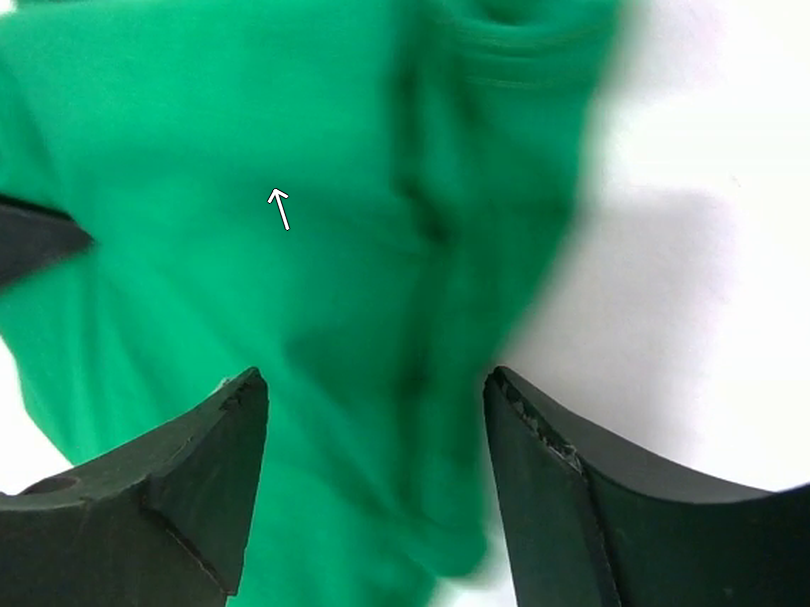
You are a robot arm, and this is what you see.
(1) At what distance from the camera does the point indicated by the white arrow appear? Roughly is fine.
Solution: roughly 16 centimeters
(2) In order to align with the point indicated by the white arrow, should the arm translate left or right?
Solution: left
